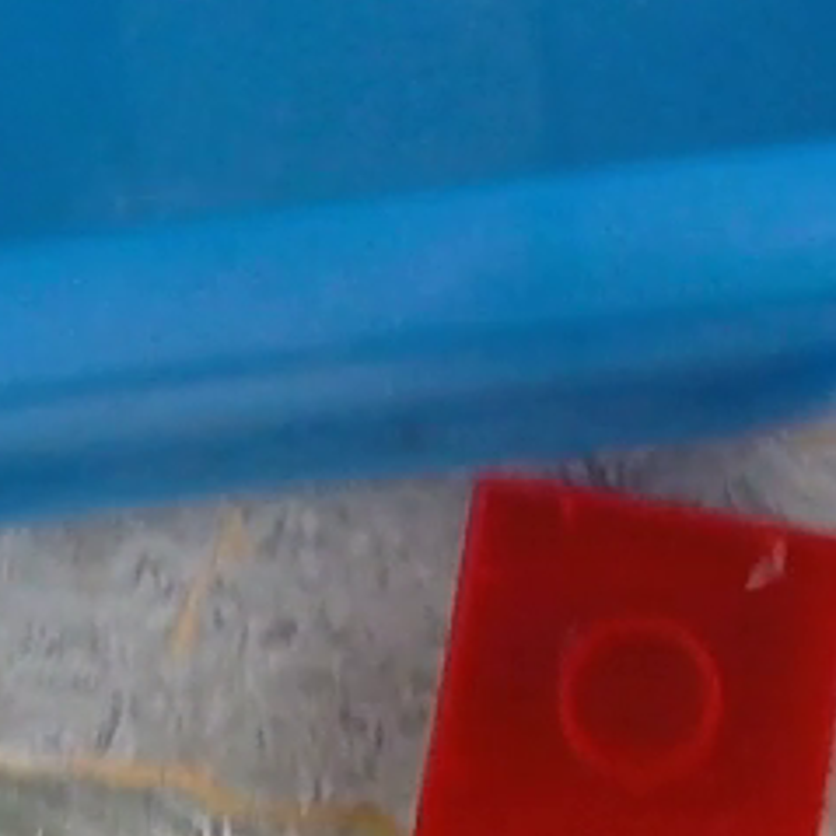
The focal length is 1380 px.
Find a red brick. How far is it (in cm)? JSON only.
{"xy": [645, 697], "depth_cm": 11.0}
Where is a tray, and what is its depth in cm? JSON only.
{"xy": [320, 379], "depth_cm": 8.0}
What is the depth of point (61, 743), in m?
0.132
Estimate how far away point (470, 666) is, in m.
0.110
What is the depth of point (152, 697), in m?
0.133
